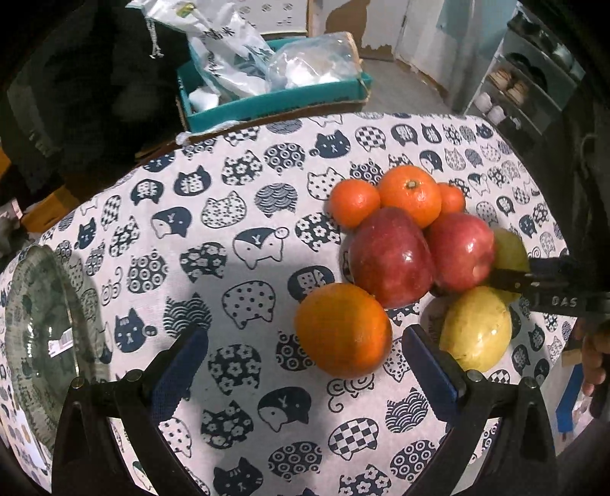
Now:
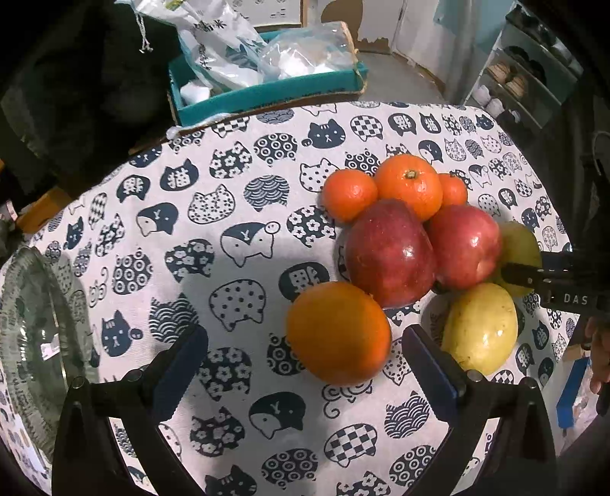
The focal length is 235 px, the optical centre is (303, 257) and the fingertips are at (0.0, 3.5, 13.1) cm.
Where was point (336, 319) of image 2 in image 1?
[340, 318]
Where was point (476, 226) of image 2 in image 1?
[472, 233]
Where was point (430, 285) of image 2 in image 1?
[428, 287]
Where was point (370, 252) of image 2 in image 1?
[372, 257]
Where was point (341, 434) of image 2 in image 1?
[344, 427]
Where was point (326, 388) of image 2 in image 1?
[331, 383]
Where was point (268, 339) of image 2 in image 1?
[278, 337]
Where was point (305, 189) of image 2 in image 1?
[313, 197]
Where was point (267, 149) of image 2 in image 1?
[277, 158]
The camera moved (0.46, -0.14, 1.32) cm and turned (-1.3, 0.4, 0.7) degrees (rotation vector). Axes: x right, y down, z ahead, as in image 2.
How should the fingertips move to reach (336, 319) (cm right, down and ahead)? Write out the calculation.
Match in image 1: (340, 318)
Lens distortion: small
With the camera's turn undone = (340, 318) rotated by (1.3, -0.4, -0.7) degrees = (339, 312)
Disparity in y = 312 - 319 = -7 px, too small to triangulate
Depth by eye ≈ 11.0 cm
Right of the camera = (x - centre x) · depth / focal length = (336 - 303) · 11.0 / 235 = 1.5 cm
Down from the camera = (y - centre y) · depth / focal length = (319 - 257) · 11.0 / 235 = 2.9 cm
From the fingertips = (right, down, depth) - fingertips = (1.5, 2.9, 11.0) - (0.0, 3.5, 13.1) = (1.5, -0.6, -2.1) cm
Between the fingers? maybe
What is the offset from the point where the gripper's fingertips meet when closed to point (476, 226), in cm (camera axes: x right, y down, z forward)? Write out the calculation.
Match in image 1: (472, 233)
Lens distortion: too large to triangulate
Depth by eye ≈ 13.1 cm
Right of the camera ≈ 12.2 cm
Down from the camera ≈ -2.2 cm
From the fingertips = (right, down, depth) - fingertips = (12.2, -2.2, 13.1) - (0.0, 3.5, 13.1) = (12.2, -5.7, 0.0) cm
Between the fingers? no
